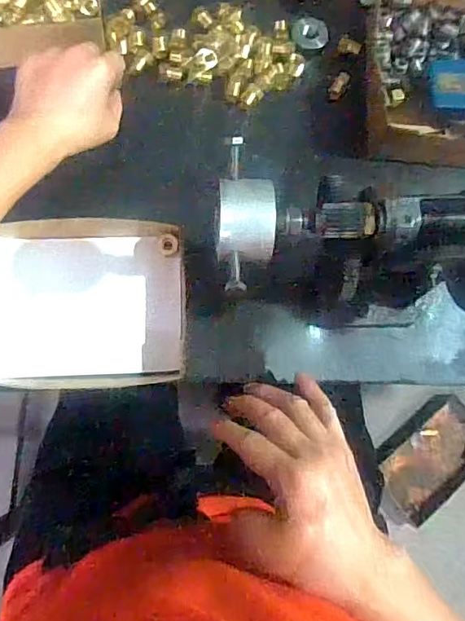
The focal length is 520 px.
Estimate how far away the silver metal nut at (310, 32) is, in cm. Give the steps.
Endpoints: (290, 34), (328, 34)
Real size ≈ 3.8 cm
Size in the image = 328 − 290 = 38 px
Distance from the camera = focal length × real size ÷ size in the image = 520 × 3.8 ÷ 38 = 52.0 cm
